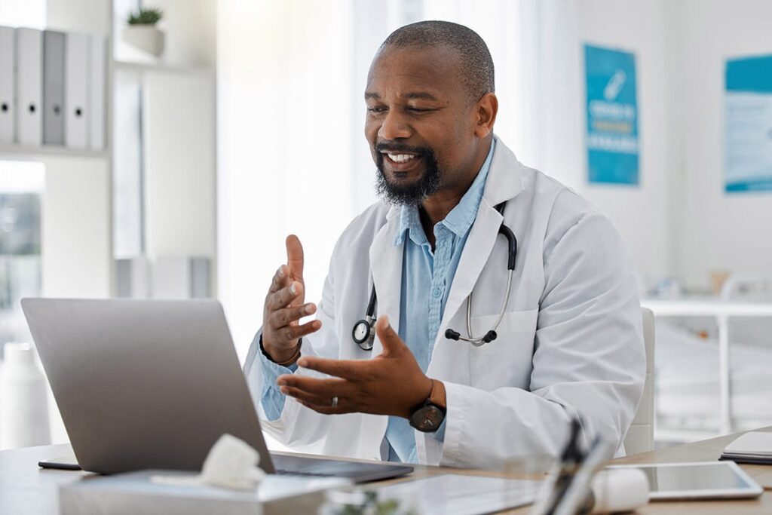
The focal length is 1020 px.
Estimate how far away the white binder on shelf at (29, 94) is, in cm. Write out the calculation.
Endpoints: (29, 28), (29, 145)
Real size: about 28.1 cm
Apparent size = 145 - 28 = 117 px
Depth = focal length * real size / apparent size = 1020 * 28.1 / 117 = 245.0 cm
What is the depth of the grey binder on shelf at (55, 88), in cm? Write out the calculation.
Endpoints: (53, 31), (53, 146)
Real size: about 28.1 cm
Apparent size = 146 - 31 = 115 px
Depth = focal length * real size / apparent size = 1020 * 28.1 / 115 = 249.2 cm
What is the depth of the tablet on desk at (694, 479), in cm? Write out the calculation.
Endpoints: (607, 467), (763, 491)
Real size: about 17.3 cm
Apparent size = sqrt((763 - 607)^2 + (491 - 467)^2) = 158 px
Depth = focal length * real size / apparent size = 1020 * 17.3 / 158 = 111.7 cm
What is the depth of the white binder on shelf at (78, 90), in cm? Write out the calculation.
Endpoints: (77, 33), (77, 148)
Real size: about 28.7 cm
Apparent size = 148 - 33 = 115 px
Depth = focal length * real size / apparent size = 1020 * 28.7 / 115 = 254.6 cm
